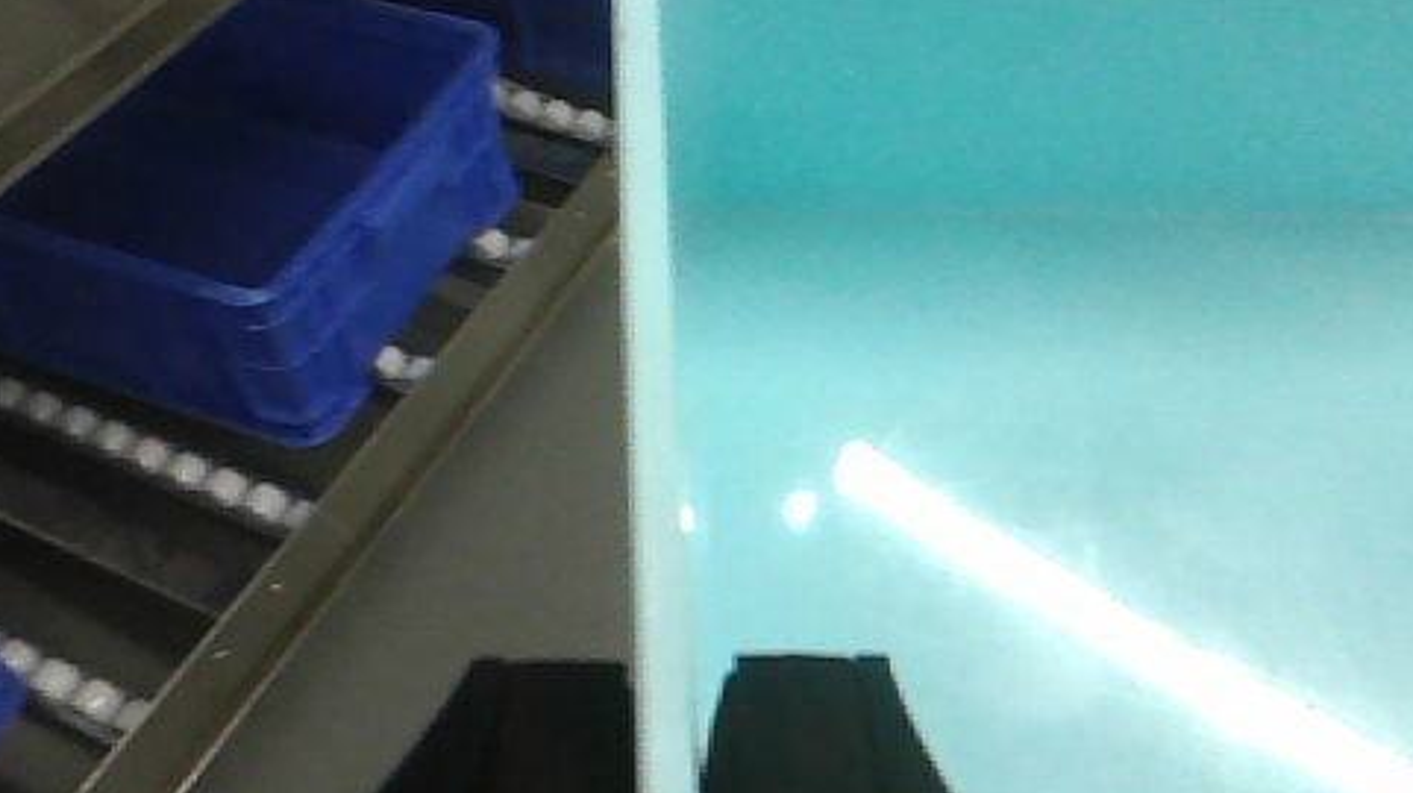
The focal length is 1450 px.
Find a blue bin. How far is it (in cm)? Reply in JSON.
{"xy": [127, 283], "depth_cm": 99.5}
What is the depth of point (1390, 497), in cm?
21.8
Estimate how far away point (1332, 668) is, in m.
0.207
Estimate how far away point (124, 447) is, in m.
1.139
